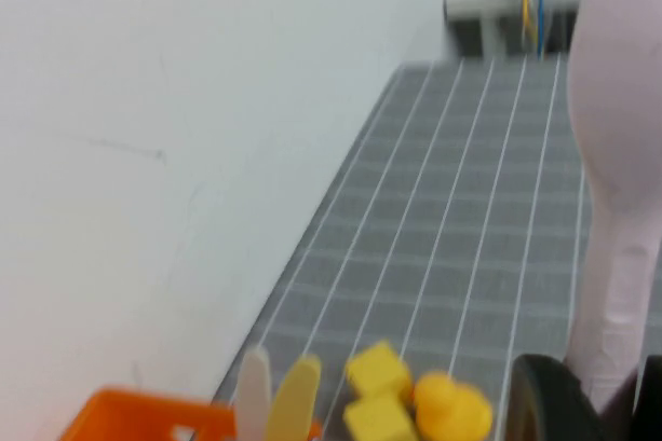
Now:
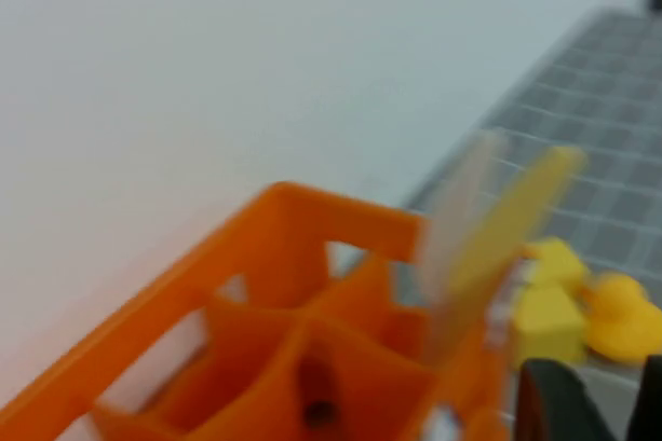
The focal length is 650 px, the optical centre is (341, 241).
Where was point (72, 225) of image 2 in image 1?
out of view
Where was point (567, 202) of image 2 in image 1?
[397, 288]
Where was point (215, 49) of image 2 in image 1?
out of view
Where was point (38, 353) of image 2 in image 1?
out of view
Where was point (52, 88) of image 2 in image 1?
out of view
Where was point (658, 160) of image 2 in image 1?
[467, 227]
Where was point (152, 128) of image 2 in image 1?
out of view
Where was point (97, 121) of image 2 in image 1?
out of view
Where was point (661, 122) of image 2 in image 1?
[467, 185]
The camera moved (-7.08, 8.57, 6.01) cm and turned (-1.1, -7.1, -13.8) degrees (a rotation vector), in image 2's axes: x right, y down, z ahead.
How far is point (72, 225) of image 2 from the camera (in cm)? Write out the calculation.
In image 1: out of view, so can't triangulate
Estimated depth ≈ 24.7 cm
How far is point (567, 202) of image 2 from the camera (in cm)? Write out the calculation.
In image 1: (397, 288)
Lens distortion: small
With the camera's turn undone = (397, 288) rotated by (1.1, 7.1, 13.8) degrees = (467, 298)
Parallax in x = 467 - 567 = -100 px
Pixels from centre = 467 - 341 = 126 px
Depth = (focal length * move right - pixels from centre * move ahead) / parallax = (650 * (-7.08) - 126 * 6.01) / (-100) = (-4602 - 757.26) / (-100) = -5359.26 / (-100) = 53.6 cm
